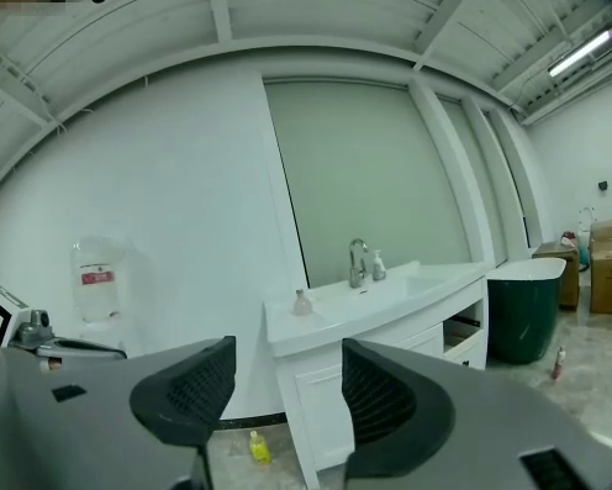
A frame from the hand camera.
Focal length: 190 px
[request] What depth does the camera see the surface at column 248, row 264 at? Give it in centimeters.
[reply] 96.4 centimeters
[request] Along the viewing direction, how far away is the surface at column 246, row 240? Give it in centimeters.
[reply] 97.2 centimeters
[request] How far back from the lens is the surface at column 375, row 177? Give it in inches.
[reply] 52.6 inches
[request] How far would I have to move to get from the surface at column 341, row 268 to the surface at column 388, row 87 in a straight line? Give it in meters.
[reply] 1.910 meters
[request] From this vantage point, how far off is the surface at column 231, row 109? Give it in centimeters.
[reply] 102.0 centimeters
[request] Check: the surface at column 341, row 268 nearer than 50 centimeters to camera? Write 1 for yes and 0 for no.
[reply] 0
